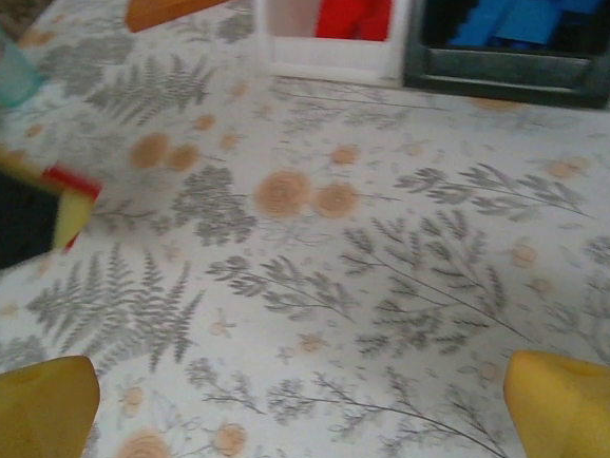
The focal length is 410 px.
| the blue lego at [475, 33] left/right of gripper | right |
| Tool tip up/down in camera frame to the blue lego at [475, 33] | up |
